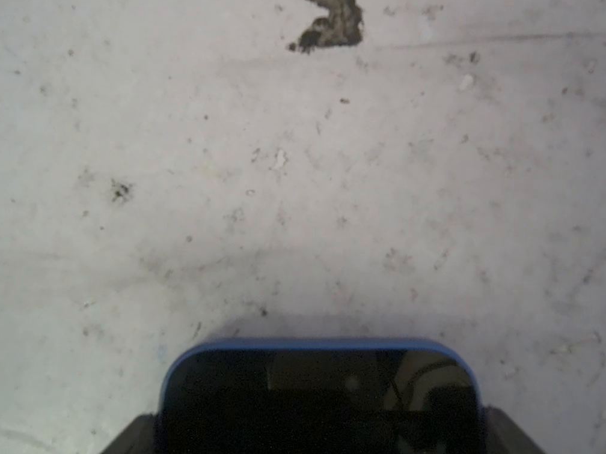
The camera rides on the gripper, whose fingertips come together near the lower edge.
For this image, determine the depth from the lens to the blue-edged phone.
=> 8.8 centimeters.
